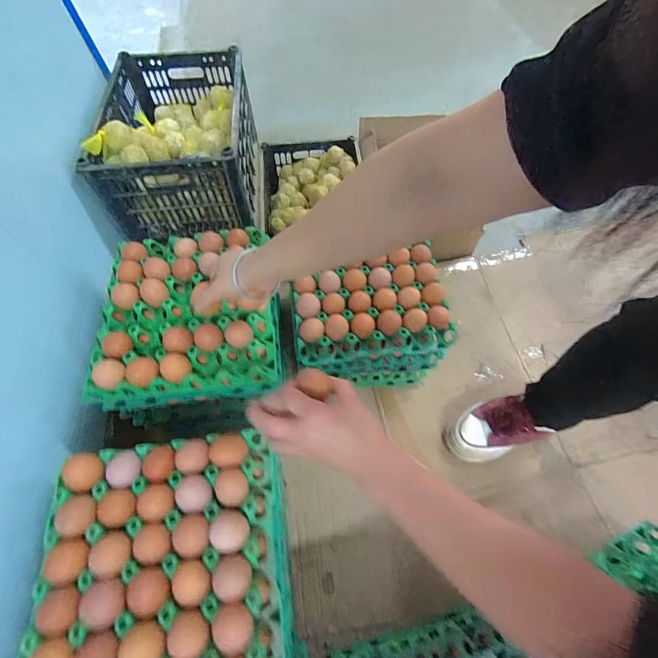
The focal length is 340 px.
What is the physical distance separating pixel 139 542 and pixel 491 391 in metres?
0.728

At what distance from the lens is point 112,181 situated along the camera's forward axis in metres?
0.687

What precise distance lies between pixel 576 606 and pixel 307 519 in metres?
0.529

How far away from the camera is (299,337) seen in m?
0.574

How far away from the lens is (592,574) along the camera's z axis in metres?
0.236

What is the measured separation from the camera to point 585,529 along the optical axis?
64.8 cm

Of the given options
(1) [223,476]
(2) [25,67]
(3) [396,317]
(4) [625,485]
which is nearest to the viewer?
(1) [223,476]

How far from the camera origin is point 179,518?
1.348 feet

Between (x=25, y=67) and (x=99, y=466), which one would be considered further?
(x=25, y=67)

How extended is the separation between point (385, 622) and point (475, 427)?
0.385 meters

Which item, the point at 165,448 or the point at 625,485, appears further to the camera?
the point at 625,485

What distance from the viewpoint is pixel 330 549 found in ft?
2.119

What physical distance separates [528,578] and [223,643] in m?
0.315

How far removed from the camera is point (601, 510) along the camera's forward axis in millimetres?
673

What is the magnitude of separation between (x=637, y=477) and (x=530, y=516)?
0.256 m

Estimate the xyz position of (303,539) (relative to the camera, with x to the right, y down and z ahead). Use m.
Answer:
(-0.049, 0.400, 0.639)

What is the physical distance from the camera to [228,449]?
44.9 cm

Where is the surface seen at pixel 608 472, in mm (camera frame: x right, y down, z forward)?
(588, 302, 709)

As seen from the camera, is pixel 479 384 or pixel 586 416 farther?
pixel 479 384

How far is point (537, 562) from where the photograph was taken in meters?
0.238

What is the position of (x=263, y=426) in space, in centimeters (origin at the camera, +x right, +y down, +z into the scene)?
(-6.8, 10.1, 34.9)

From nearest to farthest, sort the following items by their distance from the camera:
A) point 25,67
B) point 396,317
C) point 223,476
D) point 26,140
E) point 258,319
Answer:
point 223,476 → point 258,319 → point 396,317 → point 25,67 → point 26,140

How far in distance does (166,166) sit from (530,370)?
92.6 cm
